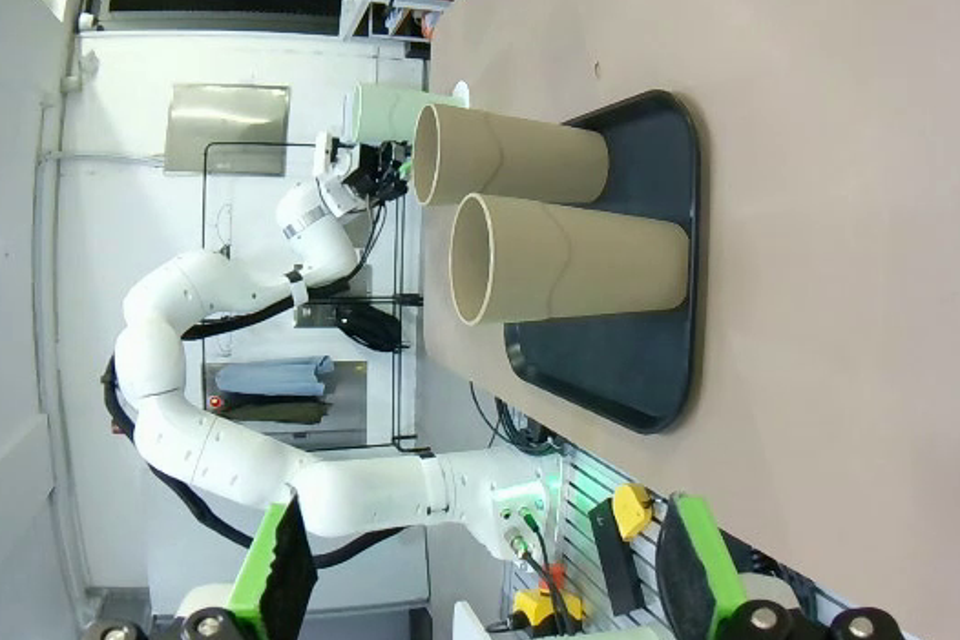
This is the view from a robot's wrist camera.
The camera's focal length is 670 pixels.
**Question:** Before I pick it up, is the tan cups wider than 3.6 cm?
[A] Yes
[B] No
**Answer:** [A] Yes

**Question:** Measure longest side of the tan cups.
[A] 33 cm
[B] 17 cm
**Answer:** [B] 17 cm

**Question:** Where along the depth axis is the tan cups, counting from the camera?
[A] 85 cm
[B] 41 cm
**Answer:** [B] 41 cm

